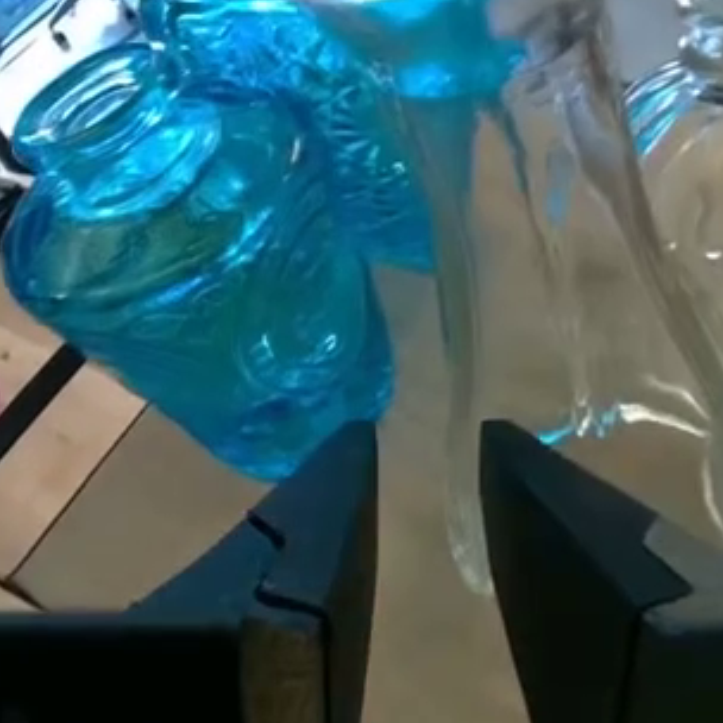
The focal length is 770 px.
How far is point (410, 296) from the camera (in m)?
0.217
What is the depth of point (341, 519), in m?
0.073
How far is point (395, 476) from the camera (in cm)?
18.0
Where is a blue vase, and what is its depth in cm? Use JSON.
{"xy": [179, 258], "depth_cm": 13.8}
